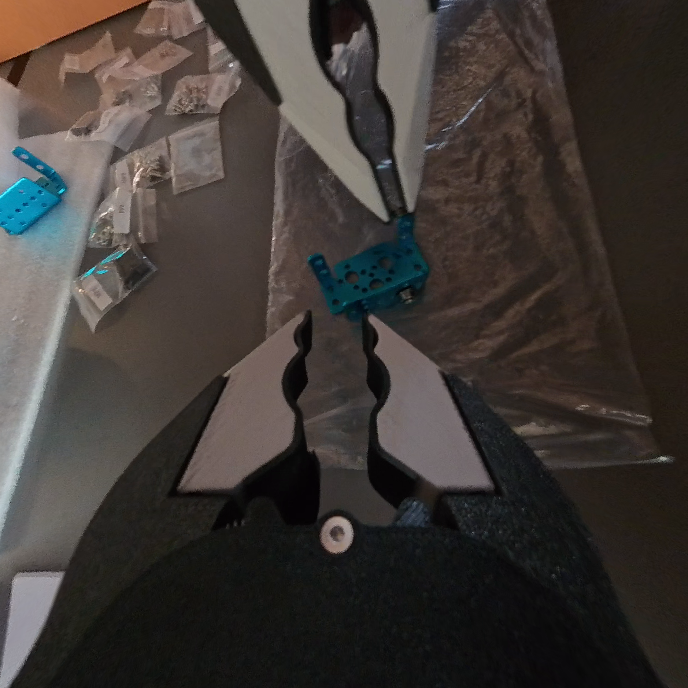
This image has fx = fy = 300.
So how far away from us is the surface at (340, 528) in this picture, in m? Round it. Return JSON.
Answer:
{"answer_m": 0.05}
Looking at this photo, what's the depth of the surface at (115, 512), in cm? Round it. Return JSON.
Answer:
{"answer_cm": 6}
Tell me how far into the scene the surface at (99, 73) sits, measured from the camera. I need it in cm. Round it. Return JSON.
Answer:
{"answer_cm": 26}
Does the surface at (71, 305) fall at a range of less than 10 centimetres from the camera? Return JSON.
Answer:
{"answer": false}
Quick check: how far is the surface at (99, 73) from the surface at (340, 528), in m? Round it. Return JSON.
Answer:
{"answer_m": 0.41}
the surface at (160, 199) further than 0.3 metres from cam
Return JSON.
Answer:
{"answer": false}
